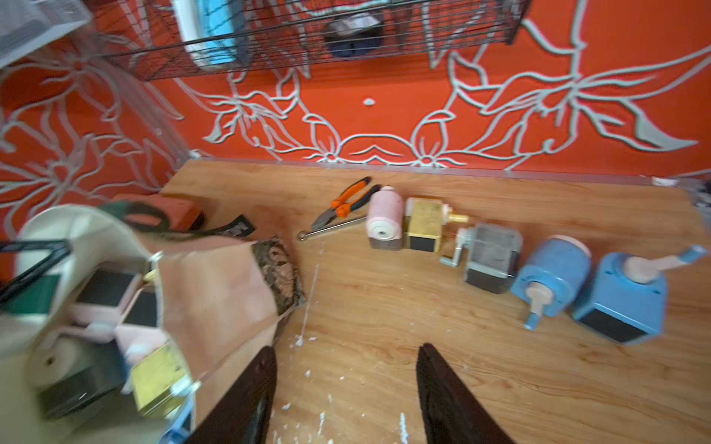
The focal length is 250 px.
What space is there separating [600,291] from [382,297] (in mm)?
264

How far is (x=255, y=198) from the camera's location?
0.612 m

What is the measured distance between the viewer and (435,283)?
0.395m

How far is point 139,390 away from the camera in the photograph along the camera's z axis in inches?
11.58

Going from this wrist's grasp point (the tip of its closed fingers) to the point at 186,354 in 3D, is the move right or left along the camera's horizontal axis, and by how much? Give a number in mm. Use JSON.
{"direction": "left", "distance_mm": 141}

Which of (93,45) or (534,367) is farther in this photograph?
(93,45)

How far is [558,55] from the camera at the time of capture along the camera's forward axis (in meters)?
0.373

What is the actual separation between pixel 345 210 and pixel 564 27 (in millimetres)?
423

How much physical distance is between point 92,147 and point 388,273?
2.592ft

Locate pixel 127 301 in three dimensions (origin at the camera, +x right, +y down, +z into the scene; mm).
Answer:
(-285, 102, 321)

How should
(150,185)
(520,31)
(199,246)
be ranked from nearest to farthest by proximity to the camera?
(199,246), (520,31), (150,185)

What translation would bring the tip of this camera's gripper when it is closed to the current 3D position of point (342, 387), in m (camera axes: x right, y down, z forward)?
(-0.008, 0.167, 0.243)

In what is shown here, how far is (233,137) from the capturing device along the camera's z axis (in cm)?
71.7

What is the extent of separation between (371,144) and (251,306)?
0.425 meters

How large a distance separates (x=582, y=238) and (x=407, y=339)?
312 mm

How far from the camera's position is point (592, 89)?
0.390 m

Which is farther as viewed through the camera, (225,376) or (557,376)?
(557,376)

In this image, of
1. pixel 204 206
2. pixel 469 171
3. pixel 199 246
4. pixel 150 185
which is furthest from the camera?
pixel 150 185

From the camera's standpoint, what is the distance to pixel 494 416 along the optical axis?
288 millimetres

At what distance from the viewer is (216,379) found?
23.0 cm

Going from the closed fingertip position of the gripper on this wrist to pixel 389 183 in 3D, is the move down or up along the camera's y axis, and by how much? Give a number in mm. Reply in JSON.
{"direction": "up", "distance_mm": 119}

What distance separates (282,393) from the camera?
35.0 centimetres

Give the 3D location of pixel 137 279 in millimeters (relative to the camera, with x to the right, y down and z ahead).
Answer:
(-285, 79, 336)

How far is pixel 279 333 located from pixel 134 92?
2.493ft

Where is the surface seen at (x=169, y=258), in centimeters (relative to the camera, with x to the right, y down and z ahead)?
(-17.1, 3.7, 23.8)

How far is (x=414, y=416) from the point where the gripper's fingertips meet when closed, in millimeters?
286

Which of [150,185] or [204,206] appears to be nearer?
[204,206]
